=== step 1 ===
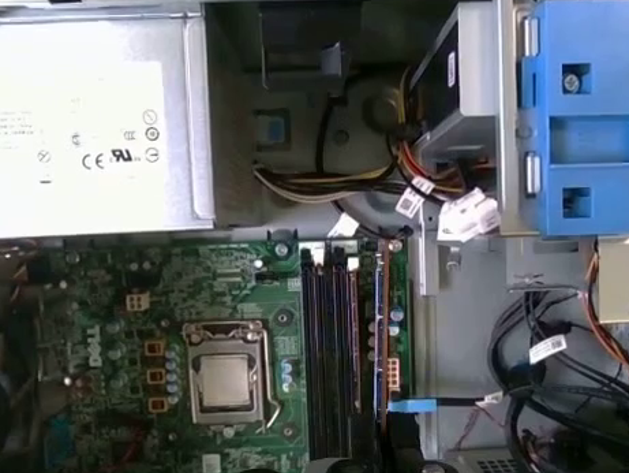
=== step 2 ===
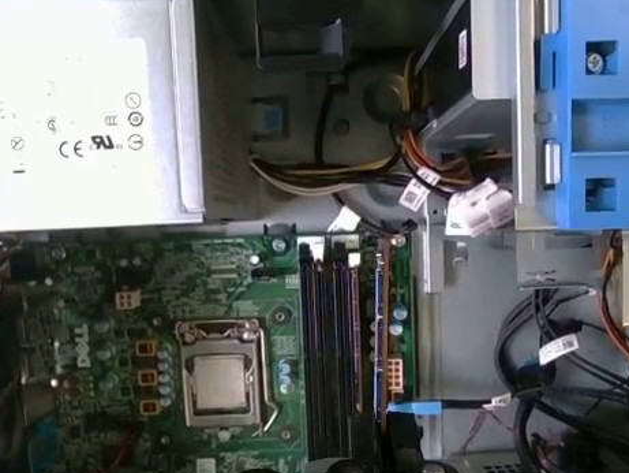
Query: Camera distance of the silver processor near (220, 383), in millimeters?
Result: 325
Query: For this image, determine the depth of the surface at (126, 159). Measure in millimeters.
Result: 184
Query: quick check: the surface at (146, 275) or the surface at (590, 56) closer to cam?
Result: surface at (590, 56)
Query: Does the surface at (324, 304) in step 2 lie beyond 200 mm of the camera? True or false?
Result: true
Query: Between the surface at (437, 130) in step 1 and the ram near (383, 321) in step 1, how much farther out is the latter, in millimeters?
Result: 87
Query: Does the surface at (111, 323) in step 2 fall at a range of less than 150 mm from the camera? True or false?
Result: false
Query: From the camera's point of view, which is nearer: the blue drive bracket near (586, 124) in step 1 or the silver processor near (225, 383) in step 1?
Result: blue drive bracket
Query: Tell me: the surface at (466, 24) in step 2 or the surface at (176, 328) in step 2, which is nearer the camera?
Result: surface at (466, 24) in step 2
